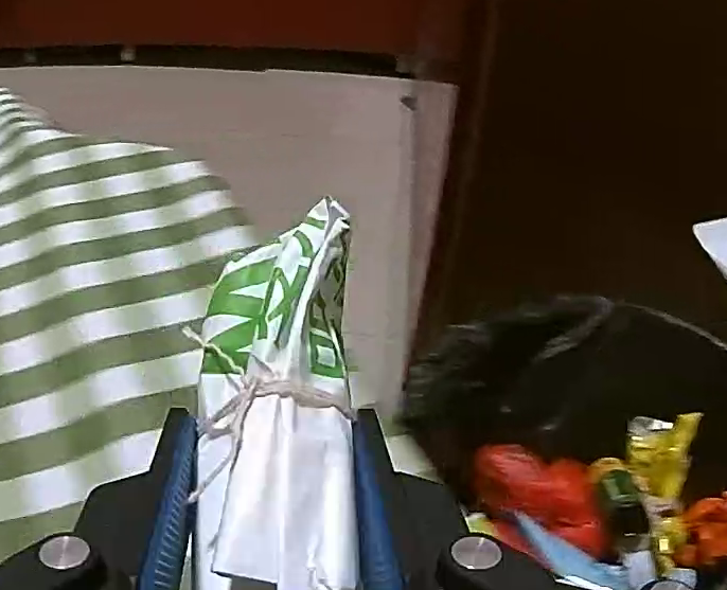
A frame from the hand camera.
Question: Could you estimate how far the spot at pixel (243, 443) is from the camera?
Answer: Relative to the camera, the spot at pixel (243, 443) sits at a depth of 0.102 m.

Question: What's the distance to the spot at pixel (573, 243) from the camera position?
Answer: The photo places the spot at pixel (573, 243) at a depth of 0.643 m.

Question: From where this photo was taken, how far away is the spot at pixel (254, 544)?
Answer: In camera coordinates, the spot at pixel (254, 544) has a depth of 0.090 m.

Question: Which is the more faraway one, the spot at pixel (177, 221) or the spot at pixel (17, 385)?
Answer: Of the spot at pixel (177, 221) and the spot at pixel (17, 385), the one farther from the camera is the spot at pixel (177, 221).

